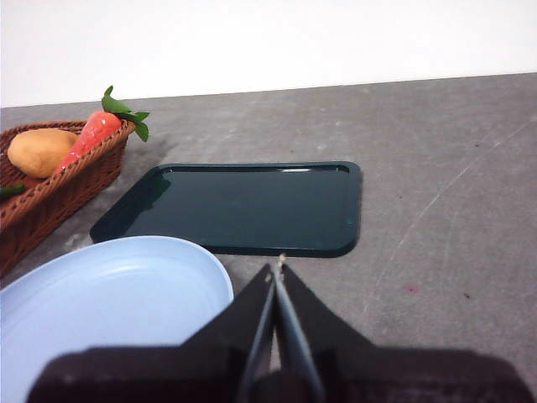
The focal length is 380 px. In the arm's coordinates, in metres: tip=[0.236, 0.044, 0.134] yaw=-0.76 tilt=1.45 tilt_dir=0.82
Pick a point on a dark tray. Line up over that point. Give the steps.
Dark tray: at (244, 206)
Spot straight below the gripper: below the image
Gap right in the image: about -0.041 m
Gap up in the image: about 0.252 m
Image right, in the arm's axes = (cos(yaw), sin(yaw)) = (cos(-0.76), sin(-0.76)) = (0.725, -0.689)
Image up, in the arm's axes = (-sin(yaw), cos(yaw)) = (0.689, 0.725)
Move = gap right * image right + gap up * image up = -0.041 * (0.725, -0.689) + 0.252 * (0.689, 0.725) = (0.144, 0.211) m
New position = tip + move = (0.236, 0.044) + (0.144, 0.211) = (0.380, 0.255) m
Length of the move = sqrt(0.144^2 + 0.211^2) = 0.255 m
Already lined up (within 0.02 m)? 0.255 >= 0.02, so no
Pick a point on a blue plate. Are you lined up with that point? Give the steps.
Blue plate: at (101, 303)
Spot straight below the gripper: below the image
Gap right in the image: about -0.151 m
Gap up in the image: about 0.138 m
Image right, in the arm's axes = (cos(yaw), sin(yaw)) = (cos(-0.76), sin(-0.76)) = (0.725, -0.689)
Image up, in the arm's axes = (-sin(yaw), cos(yaw)) = (0.689, 0.725)
Move = gap right * image right + gap up * image up = -0.151 * (0.725, -0.689) + 0.138 * (0.689, 0.725) = (-0.014, 0.204) m
New position = tip + move = (0.236, 0.044) + (-0.014, 0.204) = (0.222, 0.248) m
Length of the move = sqrt((-0.014)^2 + 0.204^2) = 0.204 m
Lined up (within 0.02 m)? 0.204 >= 0.02, so no
